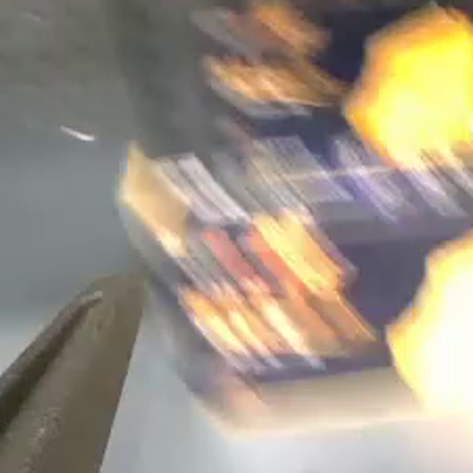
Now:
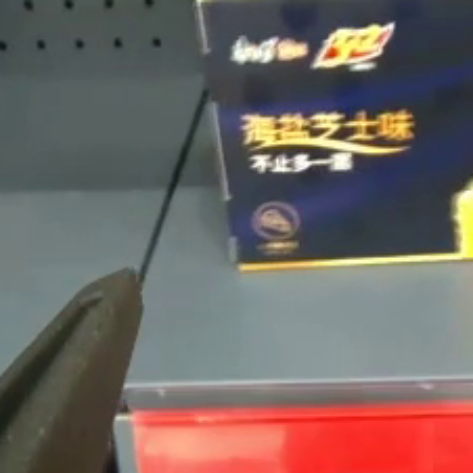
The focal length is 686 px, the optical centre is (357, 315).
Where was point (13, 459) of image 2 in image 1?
on the gripper
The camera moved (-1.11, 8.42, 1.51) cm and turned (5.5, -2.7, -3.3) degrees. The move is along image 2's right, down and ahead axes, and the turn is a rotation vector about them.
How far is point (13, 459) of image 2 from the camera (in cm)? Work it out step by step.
Same point in image 1: it moves with the camera, so can't triangulate
Depth ≈ 8.1 cm
